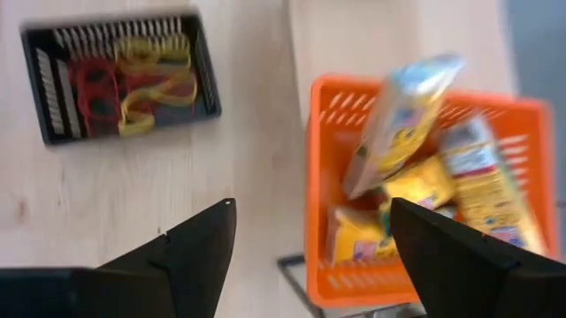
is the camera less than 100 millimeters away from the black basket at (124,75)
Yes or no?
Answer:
No
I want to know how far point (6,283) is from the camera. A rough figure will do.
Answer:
35 millimeters
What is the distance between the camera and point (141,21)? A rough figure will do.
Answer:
274 millimeters
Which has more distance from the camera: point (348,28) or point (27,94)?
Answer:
Point (27,94)
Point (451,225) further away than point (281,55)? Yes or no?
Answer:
No
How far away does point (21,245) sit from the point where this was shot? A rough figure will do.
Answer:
278 millimeters
